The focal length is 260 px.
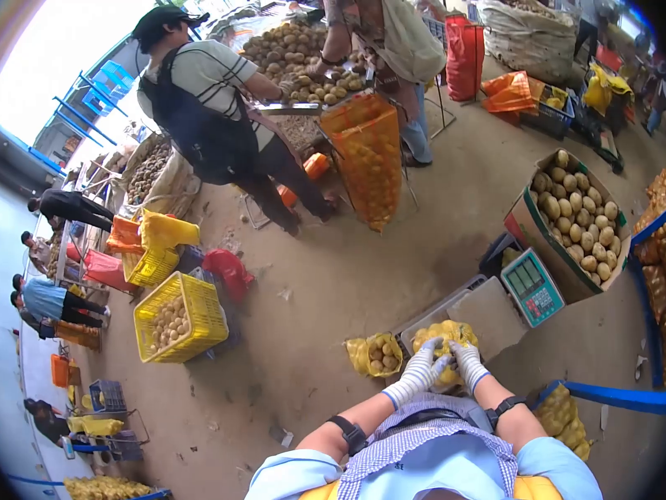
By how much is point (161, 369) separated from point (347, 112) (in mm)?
2250

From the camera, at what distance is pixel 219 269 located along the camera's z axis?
1.531 meters

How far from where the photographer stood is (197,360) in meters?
1.466

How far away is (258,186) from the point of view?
1.153 meters

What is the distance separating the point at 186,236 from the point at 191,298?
611mm

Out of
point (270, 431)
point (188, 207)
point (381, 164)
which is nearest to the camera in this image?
point (381, 164)

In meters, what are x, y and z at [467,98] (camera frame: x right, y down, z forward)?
(0.987, -1.114, 1.438)

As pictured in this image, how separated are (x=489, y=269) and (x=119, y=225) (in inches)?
95.27

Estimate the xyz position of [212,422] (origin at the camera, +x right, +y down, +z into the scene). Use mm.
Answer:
(-809, 1160, 1290)

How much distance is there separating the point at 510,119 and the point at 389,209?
122.7cm

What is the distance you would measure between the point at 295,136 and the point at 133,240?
1.493 m

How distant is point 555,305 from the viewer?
51.9 centimetres

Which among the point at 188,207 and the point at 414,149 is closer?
the point at 414,149

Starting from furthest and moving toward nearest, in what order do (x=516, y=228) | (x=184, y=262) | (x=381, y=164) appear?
(x=184, y=262) > (x=381, y=164) > (x=516, y=228)

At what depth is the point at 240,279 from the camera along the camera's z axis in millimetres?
1526

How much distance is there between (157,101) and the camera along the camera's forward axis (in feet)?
2.042

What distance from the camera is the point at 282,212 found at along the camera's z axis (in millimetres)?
1413

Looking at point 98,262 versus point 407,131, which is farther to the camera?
point 98,262

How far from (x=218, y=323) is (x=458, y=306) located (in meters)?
1.098

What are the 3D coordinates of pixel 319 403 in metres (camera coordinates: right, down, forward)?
(-0.070, 0.832, 1.208)

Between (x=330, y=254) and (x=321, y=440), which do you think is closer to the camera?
(x=321, y=440)

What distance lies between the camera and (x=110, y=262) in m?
1.698

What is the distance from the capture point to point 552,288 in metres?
0.528
